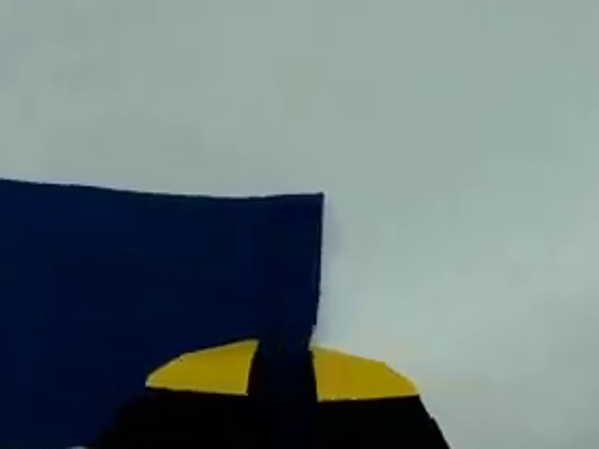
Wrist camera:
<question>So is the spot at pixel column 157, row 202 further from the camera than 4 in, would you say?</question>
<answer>Yes.</answer>
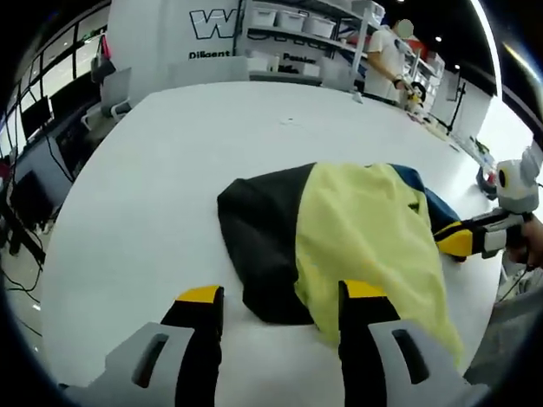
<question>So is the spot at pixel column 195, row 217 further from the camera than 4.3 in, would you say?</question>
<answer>Yes.</answer>
